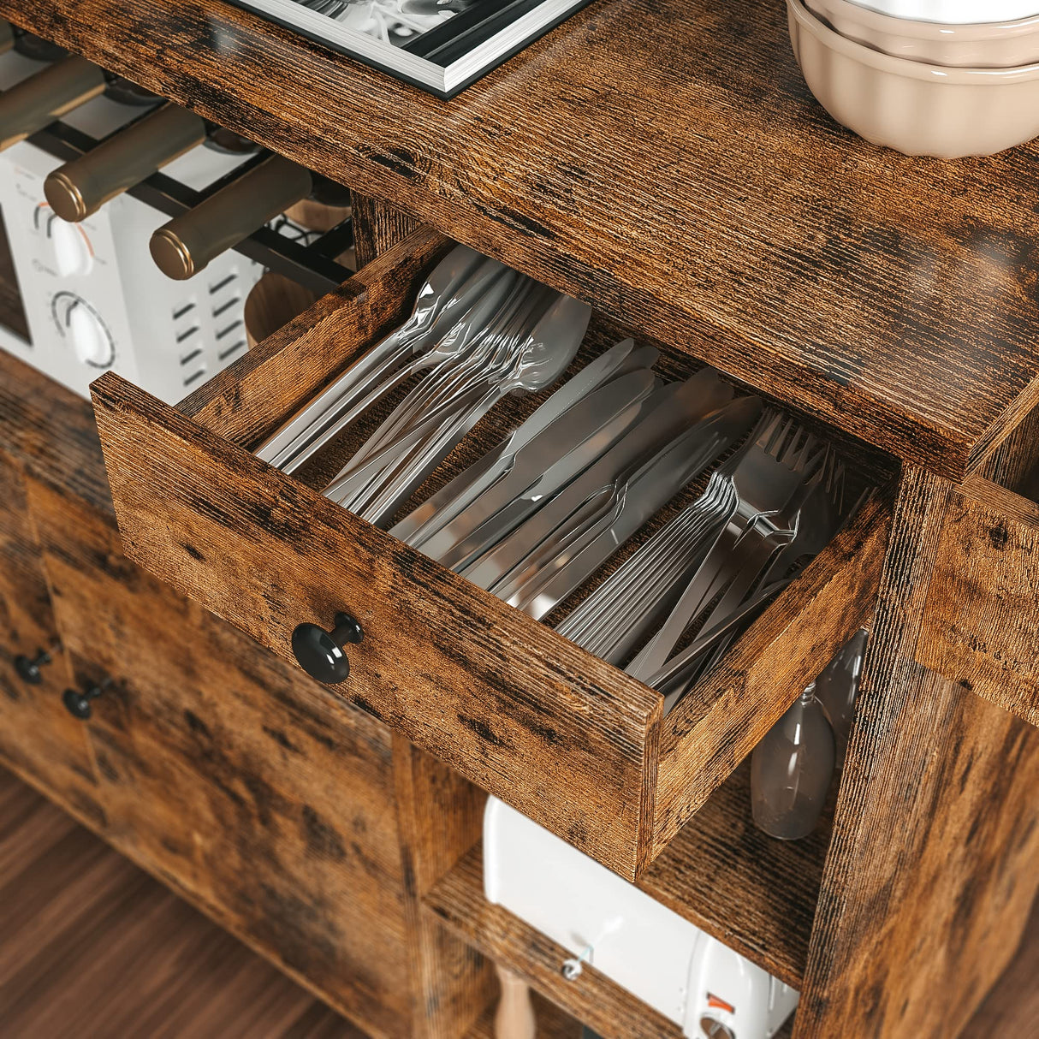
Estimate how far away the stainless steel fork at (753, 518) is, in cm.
72.3
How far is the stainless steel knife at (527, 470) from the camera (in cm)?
74.3
